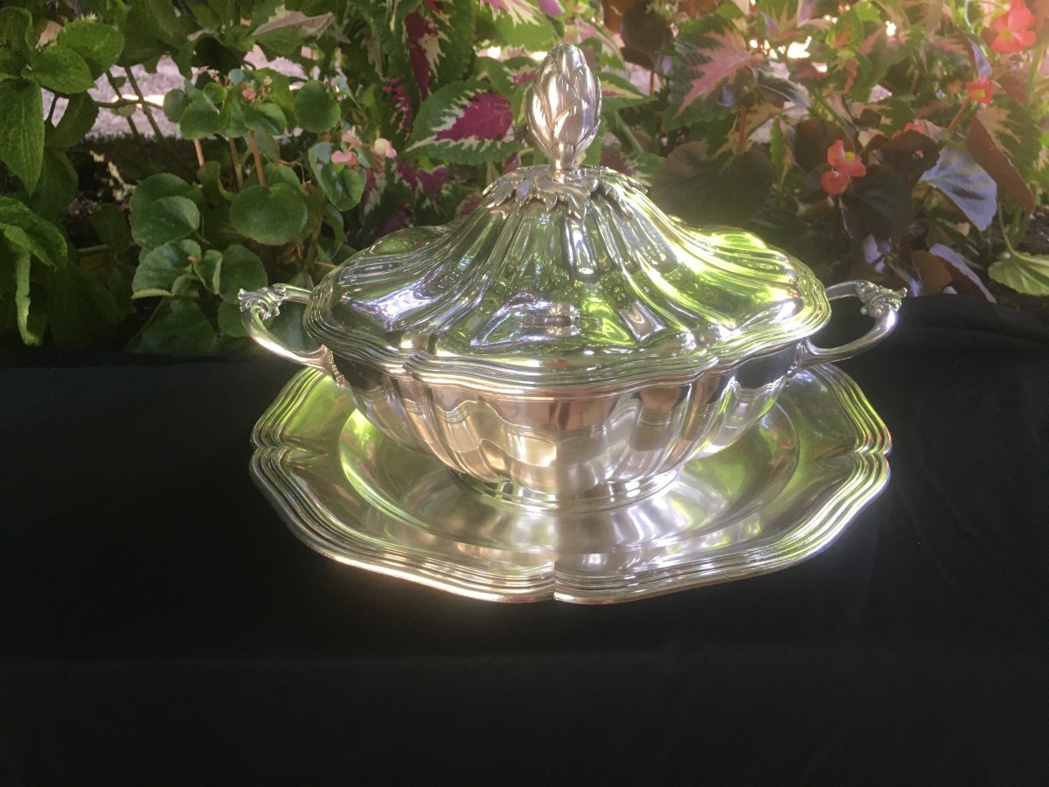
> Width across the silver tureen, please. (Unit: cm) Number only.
31.2
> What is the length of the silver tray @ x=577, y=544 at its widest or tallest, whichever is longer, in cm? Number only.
31.5
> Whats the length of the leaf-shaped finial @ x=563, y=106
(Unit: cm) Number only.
6.5
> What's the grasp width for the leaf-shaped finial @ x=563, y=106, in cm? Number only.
3.6
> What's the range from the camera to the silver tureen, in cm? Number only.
46.8
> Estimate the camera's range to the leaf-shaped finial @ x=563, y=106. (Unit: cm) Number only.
50.1
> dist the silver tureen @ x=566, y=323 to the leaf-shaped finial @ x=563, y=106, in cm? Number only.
11.3
